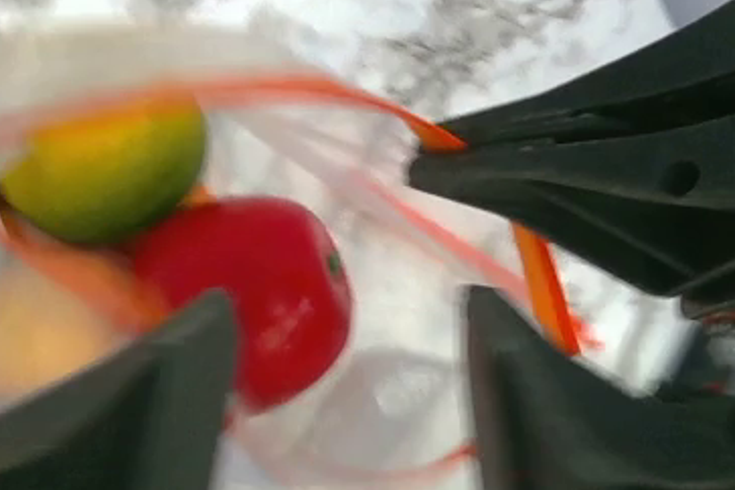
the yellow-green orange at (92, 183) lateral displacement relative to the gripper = left 9.2 cm
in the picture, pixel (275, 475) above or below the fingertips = below
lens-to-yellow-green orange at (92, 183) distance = 27.0 cm
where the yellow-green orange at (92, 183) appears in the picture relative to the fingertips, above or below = above
